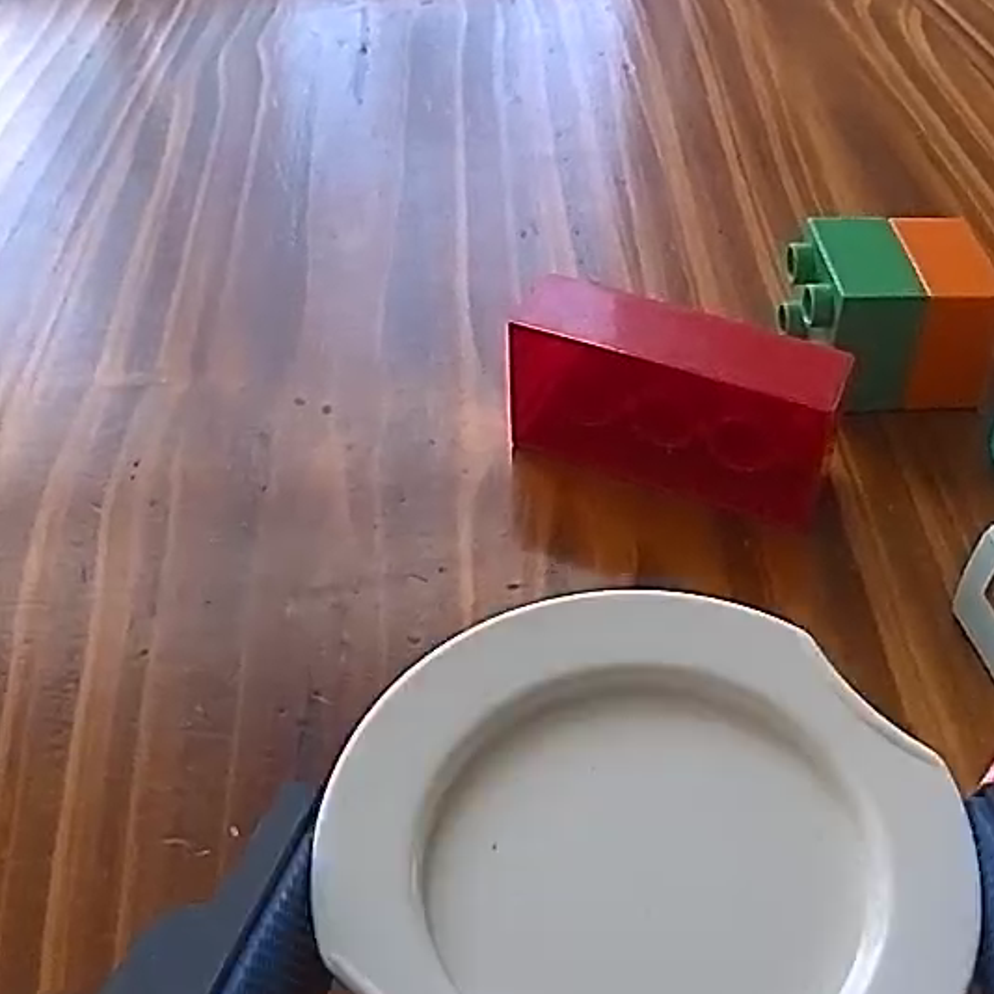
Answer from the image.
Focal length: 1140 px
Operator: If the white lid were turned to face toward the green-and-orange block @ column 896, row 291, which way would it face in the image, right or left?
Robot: Right.
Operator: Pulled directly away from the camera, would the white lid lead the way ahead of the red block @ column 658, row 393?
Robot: No.
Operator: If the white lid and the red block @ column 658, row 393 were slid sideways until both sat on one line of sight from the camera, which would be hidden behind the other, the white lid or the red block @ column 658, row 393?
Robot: The red block.
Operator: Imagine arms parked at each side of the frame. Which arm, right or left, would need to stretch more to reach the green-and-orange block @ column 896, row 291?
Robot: Left.
